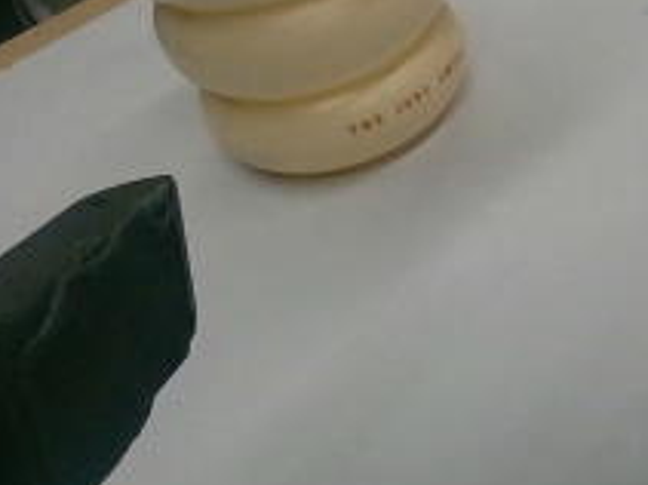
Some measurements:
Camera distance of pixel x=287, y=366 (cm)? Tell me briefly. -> Pixel x=287, y=366 sits 18.8 cm from the camera.
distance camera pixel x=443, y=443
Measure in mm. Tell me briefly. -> From the viewpoint of this photo, pixel x=443, y=443 is 155 mm away.
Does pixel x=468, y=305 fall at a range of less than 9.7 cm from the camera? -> no
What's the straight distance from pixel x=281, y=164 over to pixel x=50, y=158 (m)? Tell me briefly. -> Between pixel x=281, y=164 and pixel x=50, y=158, the distance is 0.130 m.
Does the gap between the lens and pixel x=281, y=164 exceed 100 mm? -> yes
